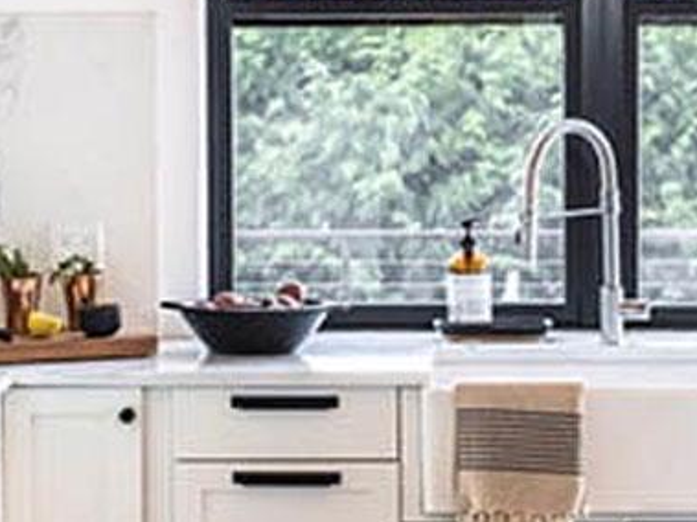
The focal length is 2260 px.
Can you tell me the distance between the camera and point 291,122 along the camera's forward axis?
5323 millimetres

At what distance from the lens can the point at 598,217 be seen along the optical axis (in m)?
5.24

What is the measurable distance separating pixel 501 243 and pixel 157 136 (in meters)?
0.84

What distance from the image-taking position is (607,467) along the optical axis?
4.56 metres

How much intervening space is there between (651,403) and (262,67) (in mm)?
1350

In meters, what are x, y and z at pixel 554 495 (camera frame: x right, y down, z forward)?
(0.41, 0.47, 4.51)

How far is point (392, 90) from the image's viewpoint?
5.30 m

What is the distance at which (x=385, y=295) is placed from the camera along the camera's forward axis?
17.5ft

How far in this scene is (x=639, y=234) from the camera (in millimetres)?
5294

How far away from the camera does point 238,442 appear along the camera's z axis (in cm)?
466

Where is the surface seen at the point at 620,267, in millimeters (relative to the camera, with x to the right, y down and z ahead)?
(638, 16, 5278)

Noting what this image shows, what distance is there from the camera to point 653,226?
17.4 feet

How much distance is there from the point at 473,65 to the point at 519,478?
1191 millimetres

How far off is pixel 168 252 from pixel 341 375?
2.46 ft

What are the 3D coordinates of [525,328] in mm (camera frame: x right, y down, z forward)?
(397, 152, 5079)

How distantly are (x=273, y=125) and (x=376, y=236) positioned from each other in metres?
0.35

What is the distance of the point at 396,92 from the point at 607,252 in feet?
2.08

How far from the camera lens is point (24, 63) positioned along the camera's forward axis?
5.16 m
